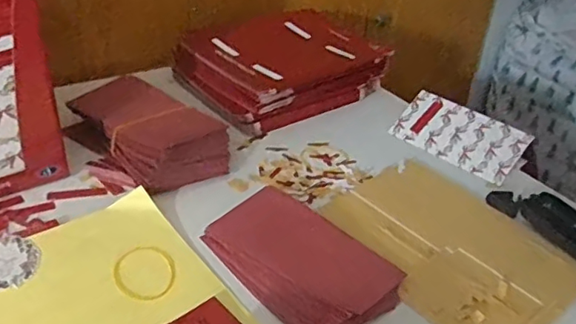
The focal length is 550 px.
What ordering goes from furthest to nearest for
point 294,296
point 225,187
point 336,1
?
point 336,1, point 225,187, point 294,296

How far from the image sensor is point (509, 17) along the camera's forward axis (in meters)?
1.466

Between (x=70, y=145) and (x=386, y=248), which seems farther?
(x=70, y=145)

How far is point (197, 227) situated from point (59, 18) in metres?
0.421

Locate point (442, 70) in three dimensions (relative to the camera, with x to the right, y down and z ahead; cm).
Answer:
(44.2, -26.0, 156.9)

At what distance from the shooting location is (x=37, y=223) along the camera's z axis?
569 millimetres

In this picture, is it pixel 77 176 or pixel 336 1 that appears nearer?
pixel 77 176

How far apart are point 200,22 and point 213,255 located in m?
0.480

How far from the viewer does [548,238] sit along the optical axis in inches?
23.09

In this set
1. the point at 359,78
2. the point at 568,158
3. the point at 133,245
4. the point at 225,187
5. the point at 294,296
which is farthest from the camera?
the point at 568,158

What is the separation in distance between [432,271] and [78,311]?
32.7 cm

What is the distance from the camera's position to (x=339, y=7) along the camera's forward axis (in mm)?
1126

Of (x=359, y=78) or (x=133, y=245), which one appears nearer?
(x=133, y=245)

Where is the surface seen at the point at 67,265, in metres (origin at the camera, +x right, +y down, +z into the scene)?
(-0.201, 0.096, 0.522)

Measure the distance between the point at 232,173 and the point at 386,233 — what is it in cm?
19.7

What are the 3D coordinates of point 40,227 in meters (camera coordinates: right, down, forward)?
(-0.241, 0.065, 0.564)

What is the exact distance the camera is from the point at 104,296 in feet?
1.631

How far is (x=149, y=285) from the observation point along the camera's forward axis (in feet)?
1.667

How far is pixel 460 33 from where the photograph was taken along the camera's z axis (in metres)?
1.497

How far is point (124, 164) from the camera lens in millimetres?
652

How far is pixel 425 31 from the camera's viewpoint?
153.0cm

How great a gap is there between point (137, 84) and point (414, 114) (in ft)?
1.218

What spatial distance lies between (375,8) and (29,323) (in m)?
0.897
